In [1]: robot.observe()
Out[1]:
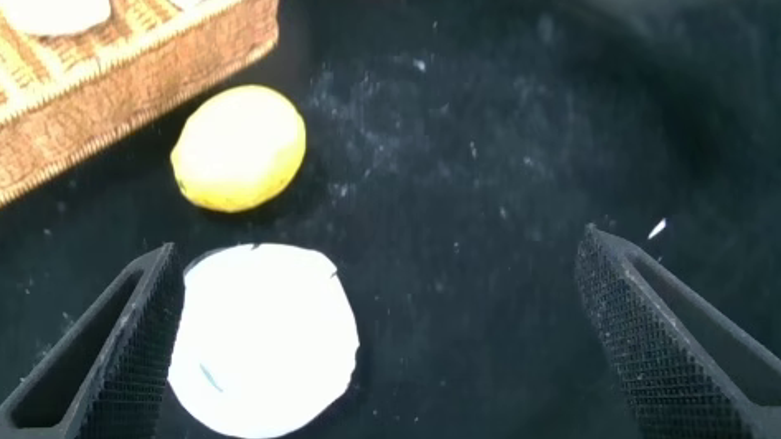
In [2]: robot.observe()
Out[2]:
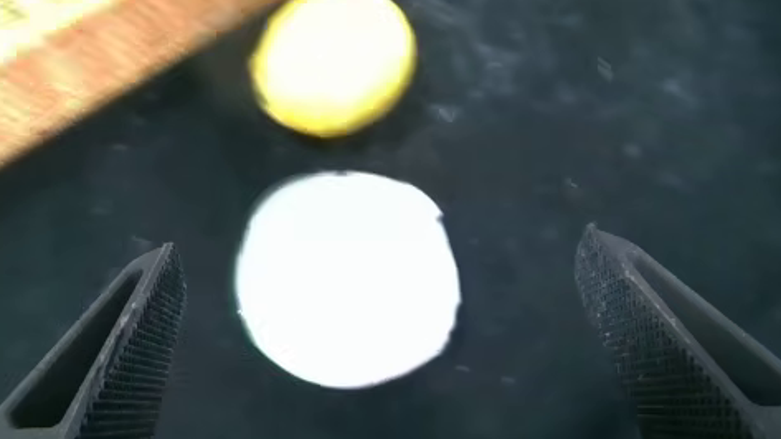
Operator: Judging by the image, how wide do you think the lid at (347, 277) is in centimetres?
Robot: 11.1 cm
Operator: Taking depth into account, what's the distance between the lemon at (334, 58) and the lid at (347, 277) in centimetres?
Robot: 10.2 cm
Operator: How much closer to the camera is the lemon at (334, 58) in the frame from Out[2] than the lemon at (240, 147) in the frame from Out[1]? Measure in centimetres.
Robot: 4.5 cm
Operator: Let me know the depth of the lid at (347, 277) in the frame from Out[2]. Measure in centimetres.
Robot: 25.7 cm
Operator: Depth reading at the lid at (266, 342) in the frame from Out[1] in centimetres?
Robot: 28.5 cm
